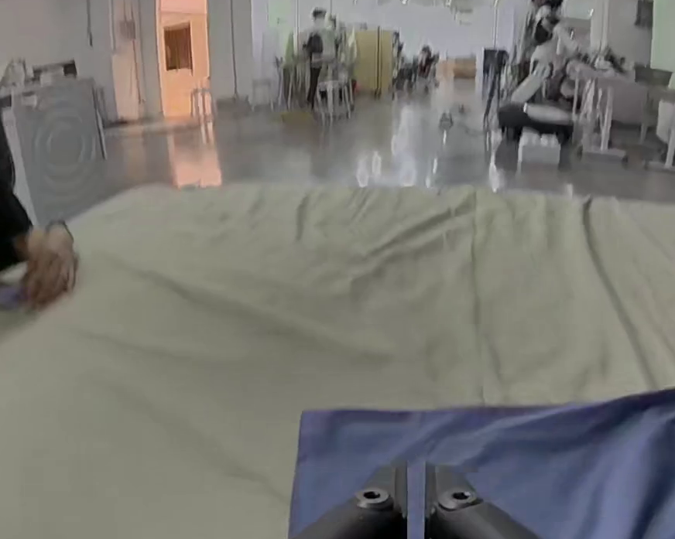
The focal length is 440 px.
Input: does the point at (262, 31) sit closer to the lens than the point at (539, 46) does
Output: No
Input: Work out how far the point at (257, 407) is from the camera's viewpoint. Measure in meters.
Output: 0.37
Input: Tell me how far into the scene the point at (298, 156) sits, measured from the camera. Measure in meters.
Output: 3.86
